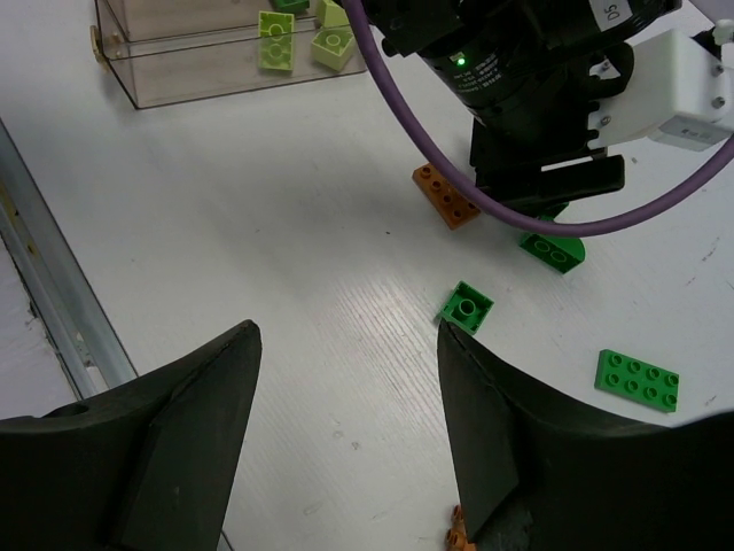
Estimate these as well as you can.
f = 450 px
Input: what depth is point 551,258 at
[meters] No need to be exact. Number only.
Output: 0.39
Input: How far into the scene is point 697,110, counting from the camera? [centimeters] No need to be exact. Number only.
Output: 23
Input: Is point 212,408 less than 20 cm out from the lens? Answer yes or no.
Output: Yes
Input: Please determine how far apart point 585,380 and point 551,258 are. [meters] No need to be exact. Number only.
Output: 0.10
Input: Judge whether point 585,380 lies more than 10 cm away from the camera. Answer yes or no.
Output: Yes
